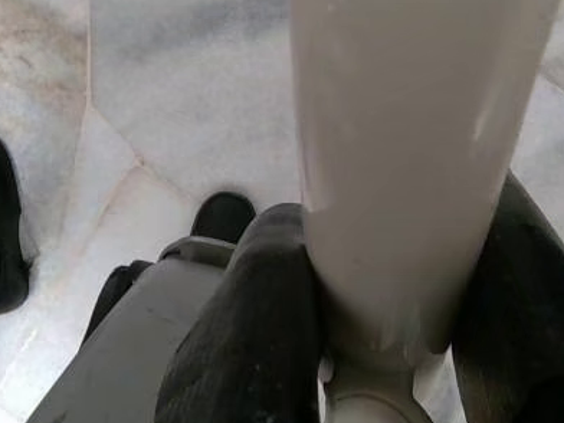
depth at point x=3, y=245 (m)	0.617
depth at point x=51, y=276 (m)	0.662
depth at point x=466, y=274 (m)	0.070
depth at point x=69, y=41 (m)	0.626
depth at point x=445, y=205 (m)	0.061
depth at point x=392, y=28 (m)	0.072
